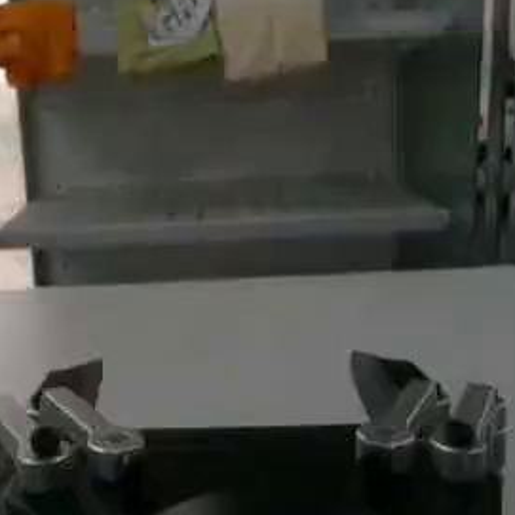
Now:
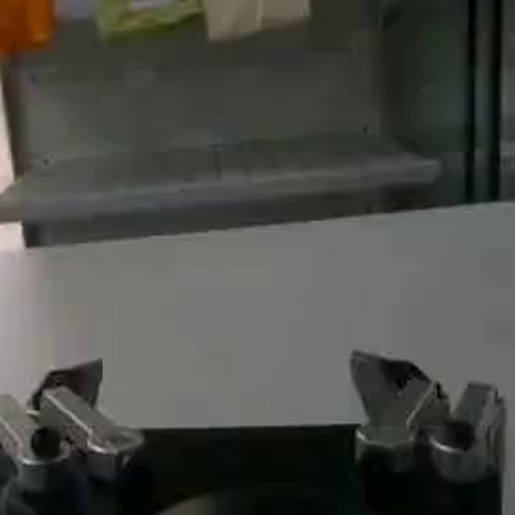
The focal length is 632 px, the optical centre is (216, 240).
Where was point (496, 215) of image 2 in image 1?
[497, 277]
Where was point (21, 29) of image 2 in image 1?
[43, 62]
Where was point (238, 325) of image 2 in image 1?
[242, 385]
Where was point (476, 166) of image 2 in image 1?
[485, 217]
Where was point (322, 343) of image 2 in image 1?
[324, 410]
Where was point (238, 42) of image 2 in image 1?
[255, 83]
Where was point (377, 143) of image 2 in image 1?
[388, 187]
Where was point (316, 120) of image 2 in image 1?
[328, 160]
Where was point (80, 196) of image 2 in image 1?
[91, 226]
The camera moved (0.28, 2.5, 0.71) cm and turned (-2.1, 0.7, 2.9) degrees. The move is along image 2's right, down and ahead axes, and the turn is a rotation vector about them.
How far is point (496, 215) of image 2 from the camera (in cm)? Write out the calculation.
Match in image 1: (497, 277)
Lens distortion: small
Corrected for the turn = (497, 277) rotated by (2.1, -0.7, -2.9) degrees = (488, 240)
Shift in y = 240 - 215 = 25 px
Pixels from centre = 240 - 240 = 0 px
Depth = (focal length × move down - pixels from centre × move ahead) / shift = (632 × 2.5 - 0 × 0.71) / 25 = (1580 - 0) / 25 = 1580 / 25 = 63.2 cm
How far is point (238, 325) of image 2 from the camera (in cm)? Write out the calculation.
Match in image 1: (242, 385)
Lens distortion: small
Corrected for the turn = (242, 385) rotated by (2.1, -0.7, -2.9) degrees = (241, 359)
Shift in y = 359 - 325 = 34 px
Pixels from centre = 359 - 240 = 119 px
Depth = (focal length × move down - pixels from centre × move ahead) / shift = (632 × 2.5 - 119 × 0.71) / 34 = (1580 - 84.49) / 34 = 1495.51 / 34 = 44.0 cm
